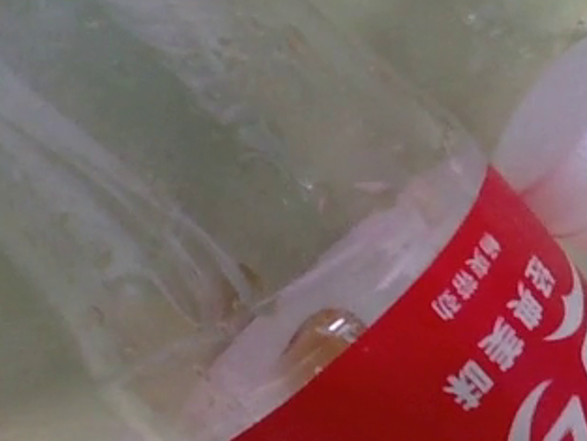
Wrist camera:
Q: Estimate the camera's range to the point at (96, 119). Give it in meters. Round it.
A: Depth: 0.13 meters.
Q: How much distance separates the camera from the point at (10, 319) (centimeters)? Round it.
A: About 13 centimeters from the camera.
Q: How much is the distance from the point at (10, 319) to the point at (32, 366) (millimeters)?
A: Roughly 9 millimeters in a straight line.
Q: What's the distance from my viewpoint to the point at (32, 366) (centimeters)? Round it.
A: The camera is 13 centimeters from the point at (32, 366).
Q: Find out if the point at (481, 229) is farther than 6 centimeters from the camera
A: yep
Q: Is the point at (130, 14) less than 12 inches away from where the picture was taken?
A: yep
